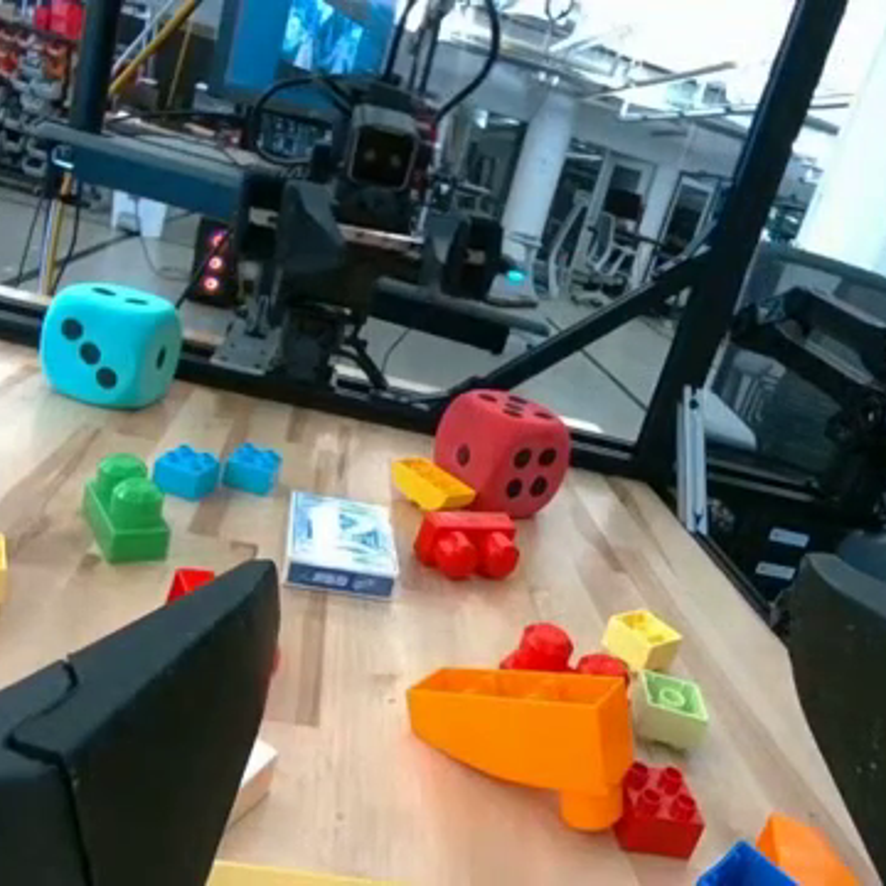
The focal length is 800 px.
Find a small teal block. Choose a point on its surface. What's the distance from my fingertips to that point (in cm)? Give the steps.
Where the fingertips would meet: at (531, 590), depth ≈ 11.0 cm
Small teal block: at (185, 476), depth ≈ 50.9 cm
Ahead = object depth - fingertip depth = 50.9 - 11.0 = 39.9 cm
Right of the fingertips ≈ -18.3 cm
Down from the fingertips ≈ -0.3 cm
Straight-line distance = sqrt(ahead^2 + right^2 + down^2) = sqrt(39.9^2 + (-18.3)^2 + (-0.3)^2) = 43.9 cm
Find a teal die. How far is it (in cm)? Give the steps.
Location: (114, 328)
Edge pixels: (98, 405), (121, 287)
Size in pixels = sqrt((121 - 98)^2 + (405 - 287)^2) = 120 px
True size ≈ 9.4 cm
Depth = focal length * true size / size in pixels = 800 * 9.4 / 120 = 62.7 cm
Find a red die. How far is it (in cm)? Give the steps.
Location: (503, 441)
Edge pixels: (437, 439), (567, 467)
Size in pixels = sqrt((567 - 437)^2 + (467 - 439)^2) = 133 px
True size ≈ 10.6 cm
Depth = focal length * true size / size in pixels = 800 * 10.6 / 133 = 63.8 cm
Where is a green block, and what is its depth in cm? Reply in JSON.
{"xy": [124, 500], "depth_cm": 42.0}
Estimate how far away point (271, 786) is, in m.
0.31
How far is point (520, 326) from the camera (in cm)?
118.1
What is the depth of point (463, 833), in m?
0.31
